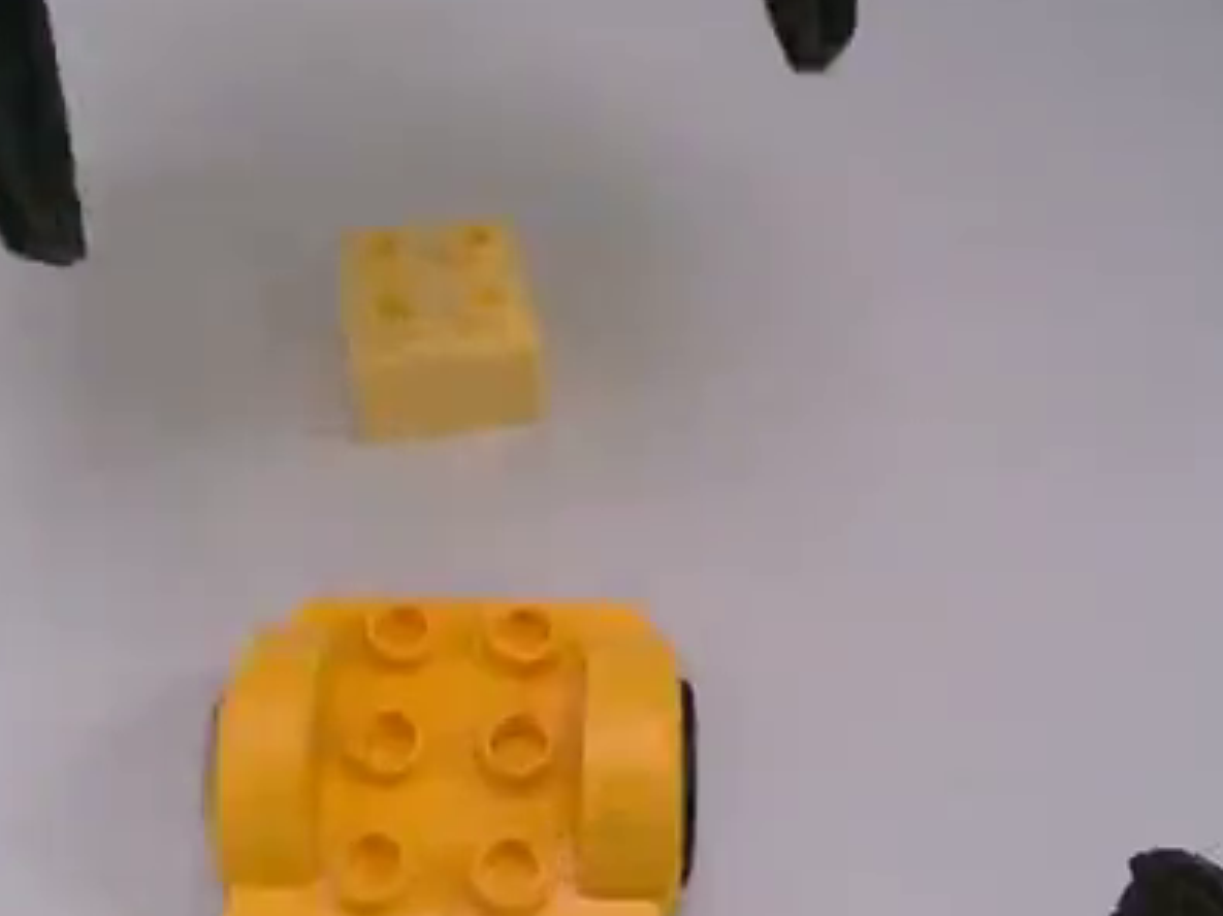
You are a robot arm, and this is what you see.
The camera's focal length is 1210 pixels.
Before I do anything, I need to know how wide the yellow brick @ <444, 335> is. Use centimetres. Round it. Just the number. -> 3
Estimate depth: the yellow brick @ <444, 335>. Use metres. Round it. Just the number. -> 0.20
